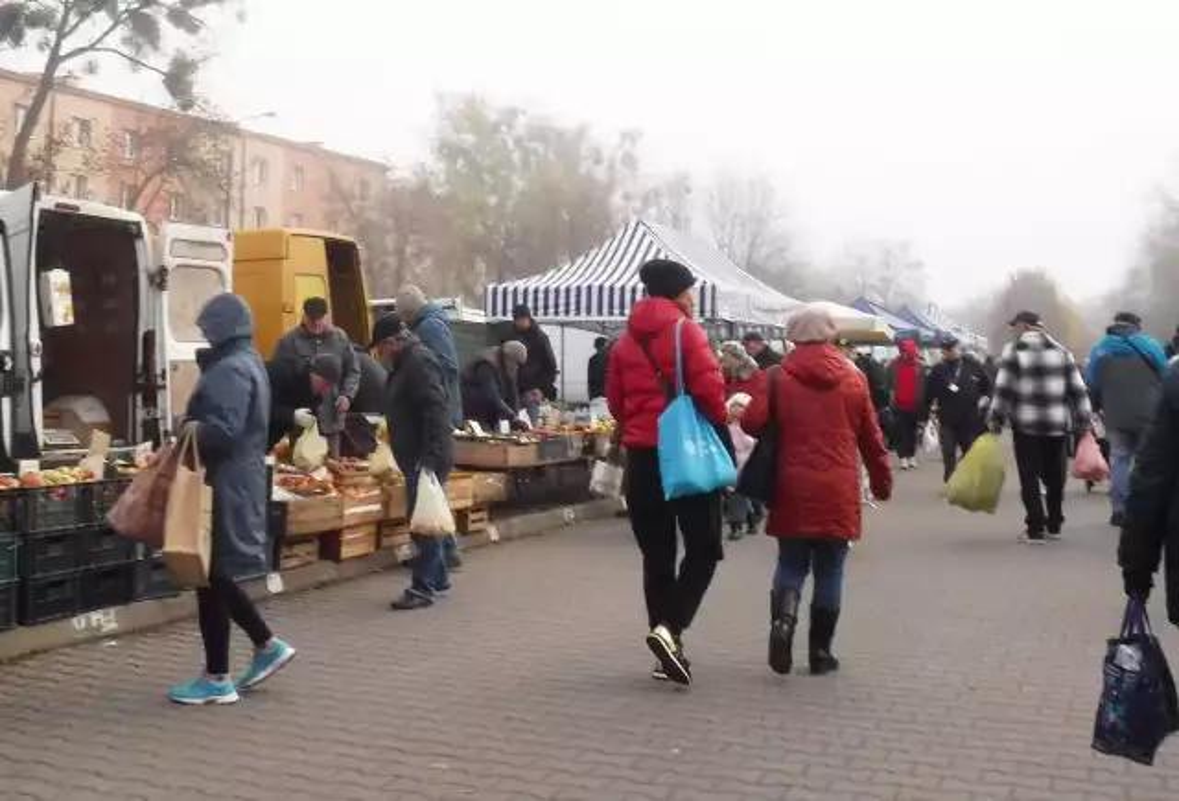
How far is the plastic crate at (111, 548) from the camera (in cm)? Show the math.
Edge pixels: (79, 545), (137, 545)
Actual size ≈ 31.4 cm
Size in the image = 137 - 79 = 58 px
Focal length ≈ 1370 px
Distance from the camera = focal length * actual size / size in the image = 1370 * 31.4 / 58 = 741.7 cm
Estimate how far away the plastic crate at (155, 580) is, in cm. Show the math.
Edge pixels: (134, 589), (183, 589)
Actual size ≈ 27.4 cm
Size in the image = 183 - 134 = 49 px
Distance from the camera = focal length * actual size / size in the image = 1370 * 27.4 / 49 = 766.1 cm
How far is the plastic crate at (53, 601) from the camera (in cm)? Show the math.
Edge pixels: (19, 598), (80, 598)
Actual size ≈ 31.1 cm
Size in the image = 80 - 19 = 61 px
Distance from the camera = focal length * actual size / size in the image = 1370 * 31.1 / 61 = 698.5 cm
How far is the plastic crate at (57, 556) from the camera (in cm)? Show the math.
Edge pixels: (20, 557), (82, 549)
Actual size ≈ 32.0 cm
Size in the image = sqrt((82 - 20)^2 + (557 - 549)^2) = 63 px
Distance from the camera = focal length * actual size / size in the image = 1370 * 32.0 / 63 = 695.9 cm
